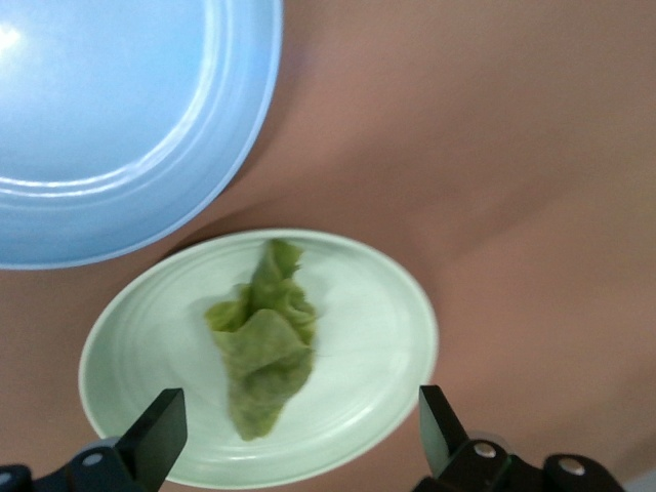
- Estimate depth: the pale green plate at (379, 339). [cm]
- 24.3 cm
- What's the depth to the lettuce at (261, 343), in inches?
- 7.8 in
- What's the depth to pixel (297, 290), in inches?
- 8.2 in
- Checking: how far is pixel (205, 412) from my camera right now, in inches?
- 10.1 in
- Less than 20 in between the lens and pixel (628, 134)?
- yep
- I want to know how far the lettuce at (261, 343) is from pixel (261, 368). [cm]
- 2.0 cm
